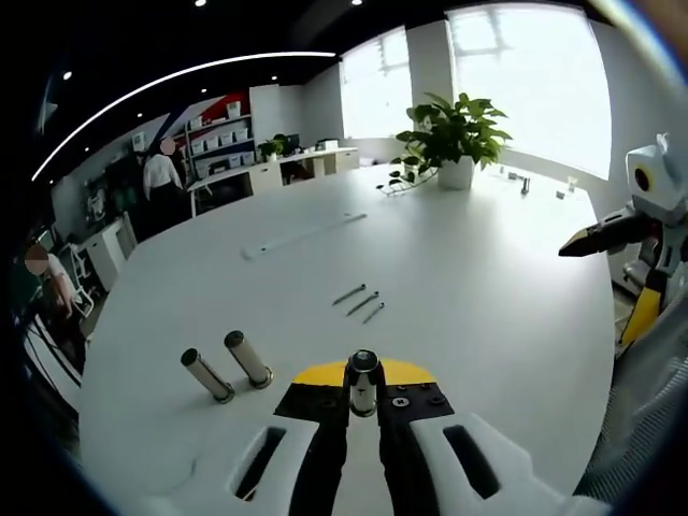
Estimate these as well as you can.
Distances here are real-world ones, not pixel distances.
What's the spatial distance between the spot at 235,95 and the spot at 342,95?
about 2.58 meters
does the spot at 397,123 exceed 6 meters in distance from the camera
no
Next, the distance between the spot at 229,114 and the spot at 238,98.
about 0.59 meters
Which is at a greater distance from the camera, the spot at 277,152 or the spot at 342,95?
the spot at 342,95
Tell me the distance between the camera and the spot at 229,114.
about 3.52 meters
